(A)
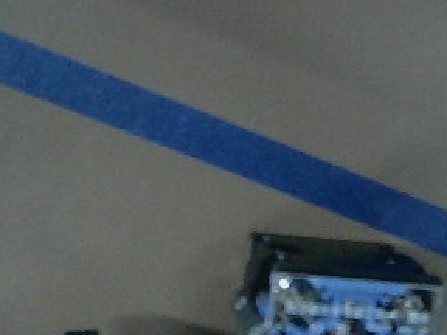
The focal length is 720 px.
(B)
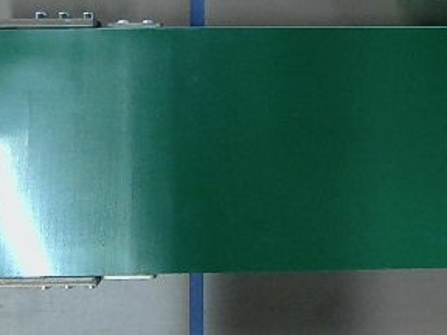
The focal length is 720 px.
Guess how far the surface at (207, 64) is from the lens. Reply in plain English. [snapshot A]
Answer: Approximately 15 cm.
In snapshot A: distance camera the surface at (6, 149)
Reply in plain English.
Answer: It's 15 cm away.
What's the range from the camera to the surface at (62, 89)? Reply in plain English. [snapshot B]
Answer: I'd estimate 43 cm.
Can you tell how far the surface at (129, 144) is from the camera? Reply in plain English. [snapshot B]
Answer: It's roughly 43 cm from the lens.
